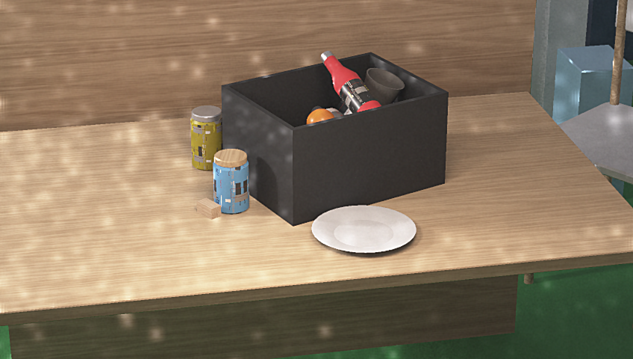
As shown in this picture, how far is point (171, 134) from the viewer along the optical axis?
3.634 meters

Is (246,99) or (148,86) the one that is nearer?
(246,99)

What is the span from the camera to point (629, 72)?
4.793 metres

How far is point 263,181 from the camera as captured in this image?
3254 millimetres

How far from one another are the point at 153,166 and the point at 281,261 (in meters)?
0.553

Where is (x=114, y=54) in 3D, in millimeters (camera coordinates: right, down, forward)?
(-487, -302, 3637)

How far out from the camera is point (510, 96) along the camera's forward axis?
152.01 inches

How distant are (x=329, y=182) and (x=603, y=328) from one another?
4.452 ft

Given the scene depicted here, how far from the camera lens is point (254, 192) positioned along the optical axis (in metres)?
3.302

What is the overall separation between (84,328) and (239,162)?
0.960 meters

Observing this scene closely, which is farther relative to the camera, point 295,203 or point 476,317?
point 476,317

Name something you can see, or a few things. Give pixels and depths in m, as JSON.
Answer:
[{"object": "cup", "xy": [383, 85], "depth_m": 3.341}]

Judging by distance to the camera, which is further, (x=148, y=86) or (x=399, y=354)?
(x=399, y=354)

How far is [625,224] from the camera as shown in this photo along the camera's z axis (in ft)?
10.499

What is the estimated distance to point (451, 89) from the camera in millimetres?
3858

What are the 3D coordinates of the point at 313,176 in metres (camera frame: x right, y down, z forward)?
(-0.005, -0.007, 3.168)

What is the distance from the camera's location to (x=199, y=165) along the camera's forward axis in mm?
3434

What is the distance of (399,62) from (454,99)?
0.173m
